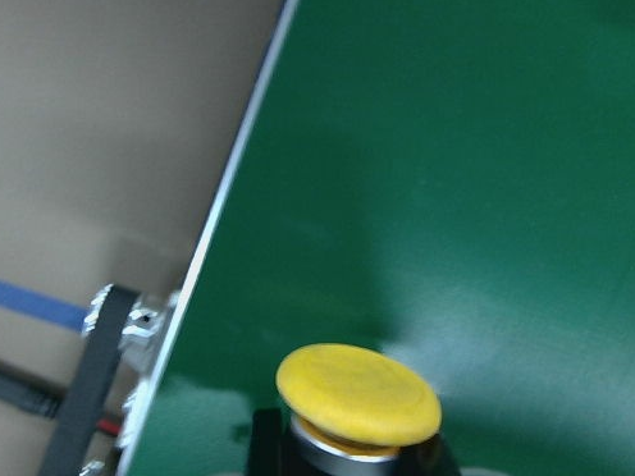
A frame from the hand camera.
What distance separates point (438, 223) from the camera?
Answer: roughly 0.164 m
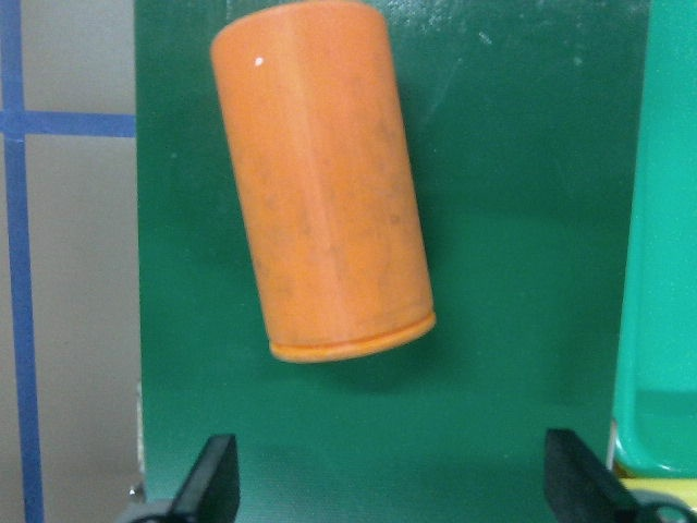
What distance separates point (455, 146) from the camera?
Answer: roughly 0.150 m
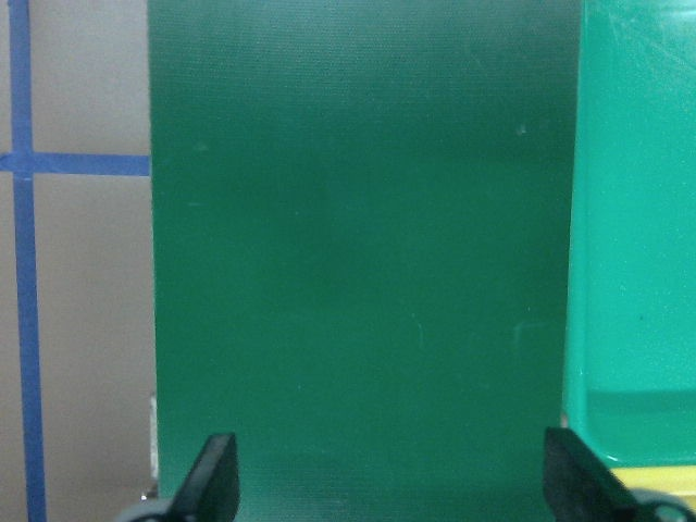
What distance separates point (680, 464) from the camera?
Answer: roughly 0.233 m
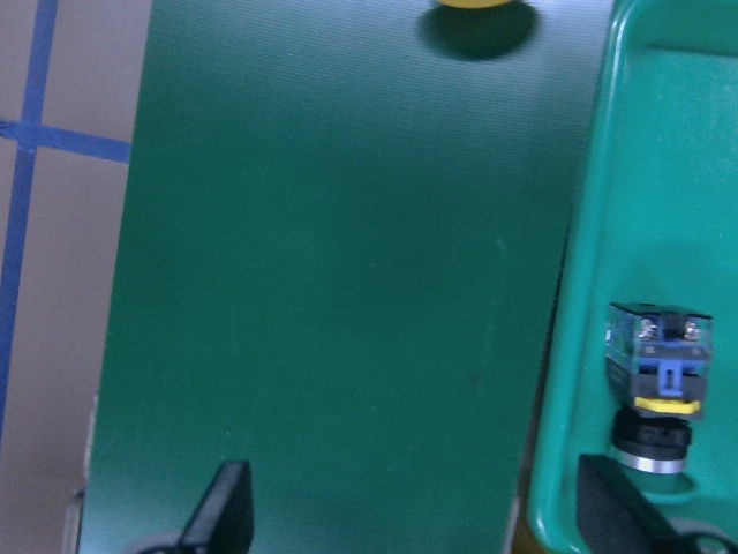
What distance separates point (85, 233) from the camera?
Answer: roughly 0.261 m
